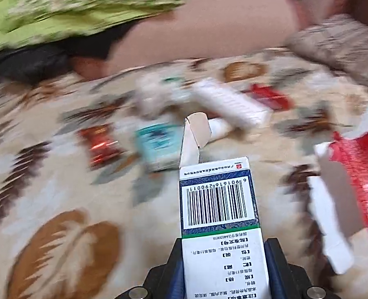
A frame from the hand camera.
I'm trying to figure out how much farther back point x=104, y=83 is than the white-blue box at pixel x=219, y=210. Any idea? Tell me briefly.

The front-to-back separation from the white-blue box at pixel x=219, y=210 back to point x=104, y=83 is 44.4 centimetres.

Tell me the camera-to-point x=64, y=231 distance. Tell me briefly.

Relative to the camera, point x=64, y=231 sits at a depth of 22.9 centimetres.

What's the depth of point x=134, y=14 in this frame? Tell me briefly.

The depth of point x=134, y=14 is 57.2 centimetres.

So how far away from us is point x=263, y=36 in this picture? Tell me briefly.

The z-distance from the camera to point x=263, y=36 is 69.9 centimetres.

